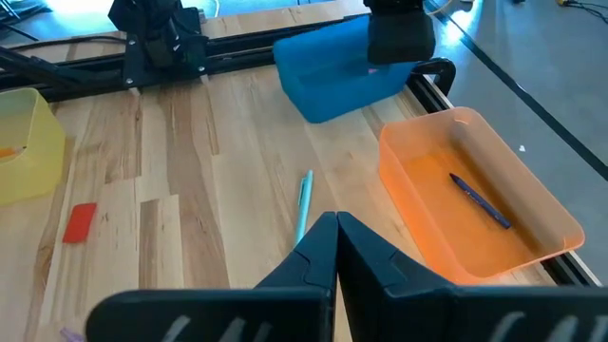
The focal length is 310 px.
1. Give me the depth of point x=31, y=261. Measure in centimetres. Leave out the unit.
32.1
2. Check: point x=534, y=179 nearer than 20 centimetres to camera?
no
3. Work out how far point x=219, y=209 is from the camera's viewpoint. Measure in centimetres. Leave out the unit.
36.2
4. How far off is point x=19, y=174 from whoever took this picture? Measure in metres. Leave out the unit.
0.336
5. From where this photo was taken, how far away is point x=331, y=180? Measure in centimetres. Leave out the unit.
39.0
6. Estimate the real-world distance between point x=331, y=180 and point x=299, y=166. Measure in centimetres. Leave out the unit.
4.5
